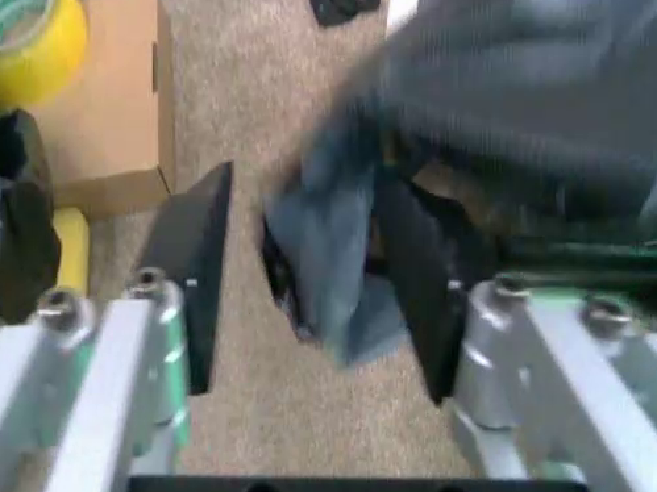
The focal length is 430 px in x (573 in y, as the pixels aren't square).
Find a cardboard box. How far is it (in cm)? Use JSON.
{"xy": [108, 126], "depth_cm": 40.4}
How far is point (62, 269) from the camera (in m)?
0.38
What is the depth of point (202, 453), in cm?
34.9
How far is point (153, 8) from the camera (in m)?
0.46
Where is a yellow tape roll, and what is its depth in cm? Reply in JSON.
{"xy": [17, 34], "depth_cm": 41.3}
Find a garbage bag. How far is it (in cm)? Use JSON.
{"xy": [574, 15], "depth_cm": 10.8}
